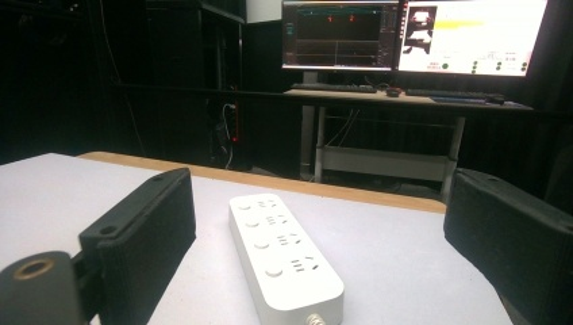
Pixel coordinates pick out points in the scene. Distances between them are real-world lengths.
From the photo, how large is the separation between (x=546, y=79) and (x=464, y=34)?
2.472 feet

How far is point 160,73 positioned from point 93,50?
0.44 meters

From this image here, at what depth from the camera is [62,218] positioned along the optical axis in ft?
1.26

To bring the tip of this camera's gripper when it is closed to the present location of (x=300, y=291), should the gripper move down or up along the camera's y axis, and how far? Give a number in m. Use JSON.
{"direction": "down", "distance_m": 0.097}

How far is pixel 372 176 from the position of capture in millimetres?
2407

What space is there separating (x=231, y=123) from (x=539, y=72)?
2.04m

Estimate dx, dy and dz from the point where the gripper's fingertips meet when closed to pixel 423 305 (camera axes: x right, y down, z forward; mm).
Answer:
(116, 123, 153)

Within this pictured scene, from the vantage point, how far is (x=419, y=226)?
15.79 inches

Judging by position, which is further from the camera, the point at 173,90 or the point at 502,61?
the point at 502,61

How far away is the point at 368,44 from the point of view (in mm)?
1647

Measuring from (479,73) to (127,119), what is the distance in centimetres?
181.9

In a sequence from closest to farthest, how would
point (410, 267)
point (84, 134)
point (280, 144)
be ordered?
point (410, 267) < point (84, 134) < point (280, 144)

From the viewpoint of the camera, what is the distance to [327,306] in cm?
23.1

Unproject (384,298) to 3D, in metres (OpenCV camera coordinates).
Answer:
(0.091, 0.127, 0.271)

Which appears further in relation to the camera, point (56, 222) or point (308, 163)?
point (308, 163)

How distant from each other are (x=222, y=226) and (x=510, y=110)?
1.10 meters

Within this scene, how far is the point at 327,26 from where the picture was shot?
1.66m

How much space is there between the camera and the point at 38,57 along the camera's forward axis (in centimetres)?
114.6

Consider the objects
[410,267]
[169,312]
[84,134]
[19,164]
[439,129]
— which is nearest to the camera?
[169,312]

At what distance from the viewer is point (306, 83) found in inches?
74.71

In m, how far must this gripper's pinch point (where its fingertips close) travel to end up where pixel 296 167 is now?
2.26

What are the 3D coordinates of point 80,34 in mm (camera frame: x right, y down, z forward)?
(-893, -553, 1264)

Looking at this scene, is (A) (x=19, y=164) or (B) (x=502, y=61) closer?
(A) (x=19, y=164)

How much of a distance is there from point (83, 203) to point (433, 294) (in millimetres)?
468

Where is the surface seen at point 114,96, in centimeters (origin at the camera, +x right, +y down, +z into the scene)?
(-81.6, -30.9, 138.6)

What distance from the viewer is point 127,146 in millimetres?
1516

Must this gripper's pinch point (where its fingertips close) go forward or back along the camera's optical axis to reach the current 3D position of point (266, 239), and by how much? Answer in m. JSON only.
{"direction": "forward", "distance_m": 0.192}
